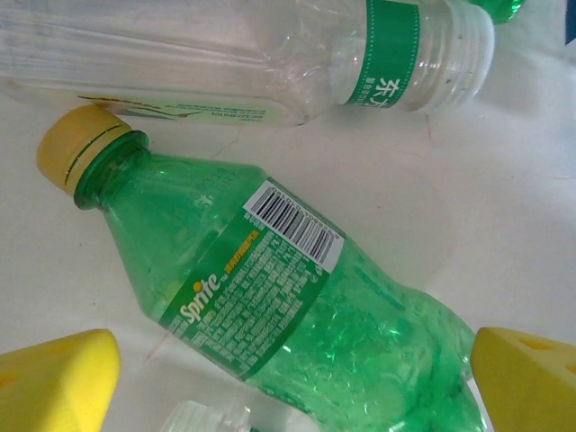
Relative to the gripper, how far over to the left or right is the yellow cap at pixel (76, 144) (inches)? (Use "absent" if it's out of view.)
left: 2.6 inches
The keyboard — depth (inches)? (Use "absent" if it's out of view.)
absent
